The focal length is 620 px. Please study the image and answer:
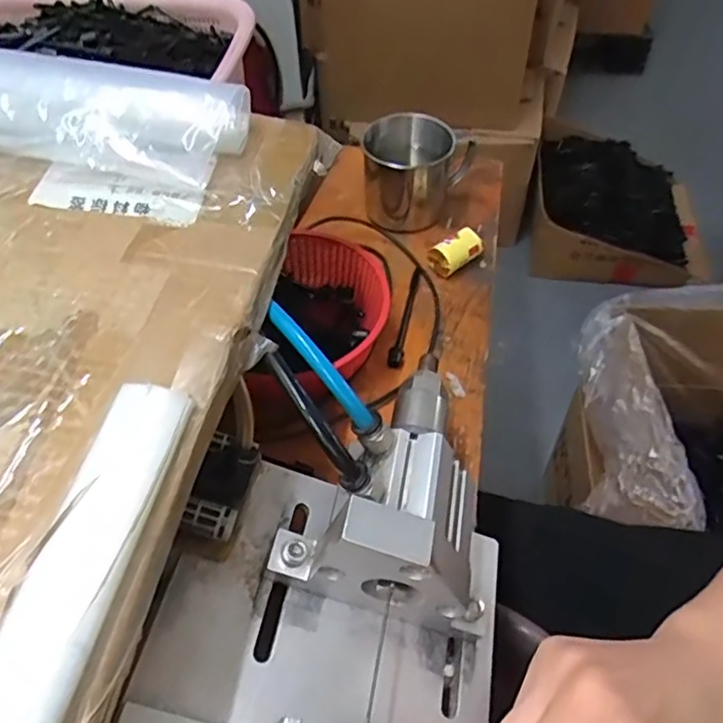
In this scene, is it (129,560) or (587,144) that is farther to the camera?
(587,144)

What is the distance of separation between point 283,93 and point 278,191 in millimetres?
1733

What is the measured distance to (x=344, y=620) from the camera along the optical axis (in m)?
0.29

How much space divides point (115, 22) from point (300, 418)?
37.3cm

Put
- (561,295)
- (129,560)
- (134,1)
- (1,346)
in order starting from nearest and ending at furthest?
(129,560) → (1,346) → (134,1) → (561,295)

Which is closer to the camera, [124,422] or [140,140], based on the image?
[124,422]

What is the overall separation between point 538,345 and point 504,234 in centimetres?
47.3

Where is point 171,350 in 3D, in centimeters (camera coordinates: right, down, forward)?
(-7.6, -0.5, 25.0)

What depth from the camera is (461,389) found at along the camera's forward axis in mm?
418

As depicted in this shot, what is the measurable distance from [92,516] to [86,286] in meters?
0.12

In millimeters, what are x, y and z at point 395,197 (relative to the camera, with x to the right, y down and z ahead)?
(29, -137, 518)

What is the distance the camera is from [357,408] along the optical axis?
10.76 inches

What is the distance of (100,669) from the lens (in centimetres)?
18.1

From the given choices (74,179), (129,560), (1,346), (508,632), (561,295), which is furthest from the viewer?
(561,295)

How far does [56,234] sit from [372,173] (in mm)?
286

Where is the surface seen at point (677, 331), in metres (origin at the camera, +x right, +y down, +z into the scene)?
(0.437, -0.042, 0.858)

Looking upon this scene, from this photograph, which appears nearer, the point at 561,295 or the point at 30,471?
the point at 30,471

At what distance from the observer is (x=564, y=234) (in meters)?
1.43

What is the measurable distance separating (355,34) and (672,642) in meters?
1.32

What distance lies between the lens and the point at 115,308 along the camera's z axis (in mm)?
266

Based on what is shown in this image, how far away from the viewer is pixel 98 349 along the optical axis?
25.2 cm

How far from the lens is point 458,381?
42.1 cm

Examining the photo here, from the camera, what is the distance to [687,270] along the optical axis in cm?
146.6
